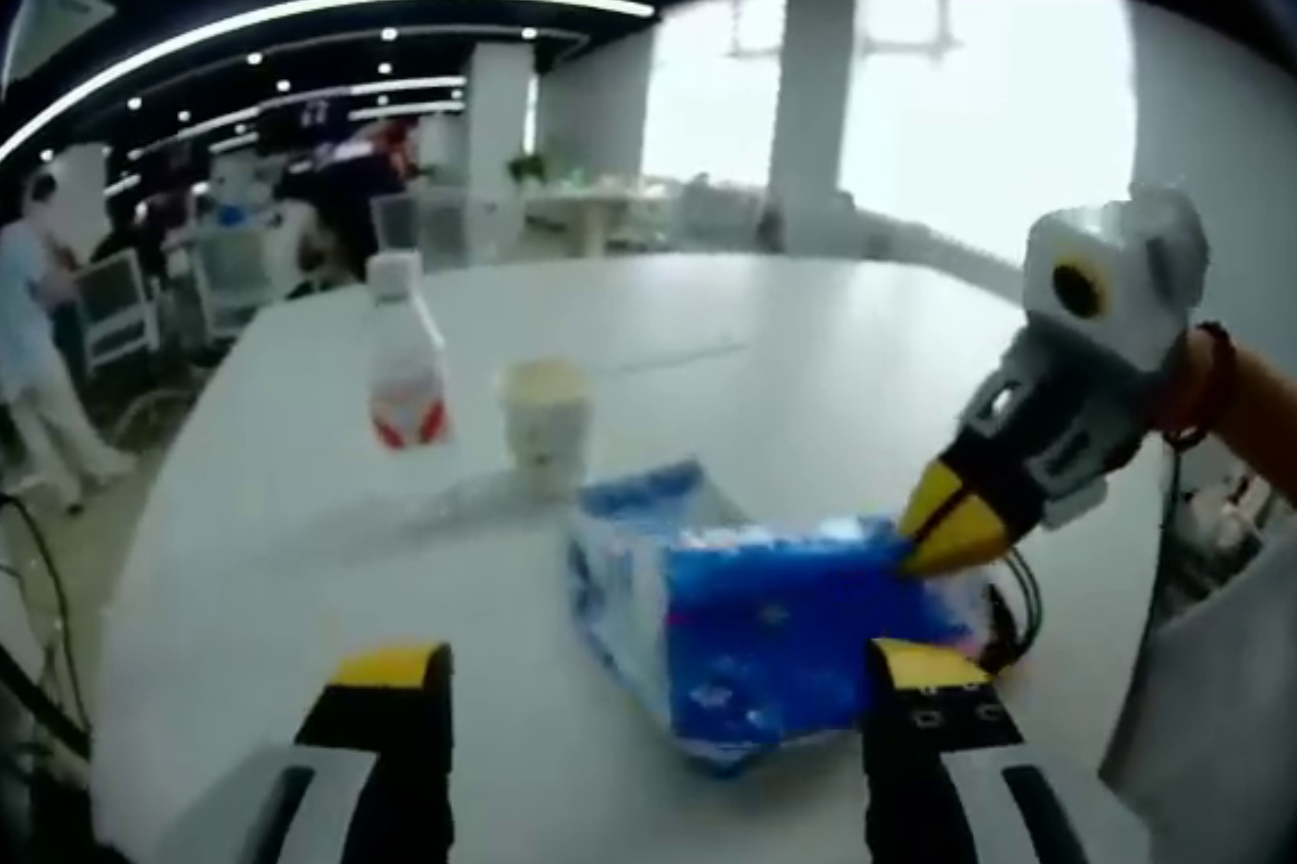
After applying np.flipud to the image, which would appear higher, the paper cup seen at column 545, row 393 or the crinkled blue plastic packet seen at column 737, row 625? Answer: the crinkled blue plastic packet
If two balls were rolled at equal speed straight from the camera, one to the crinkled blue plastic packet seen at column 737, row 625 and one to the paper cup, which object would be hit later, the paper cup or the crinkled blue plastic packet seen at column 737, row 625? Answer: the paper cup
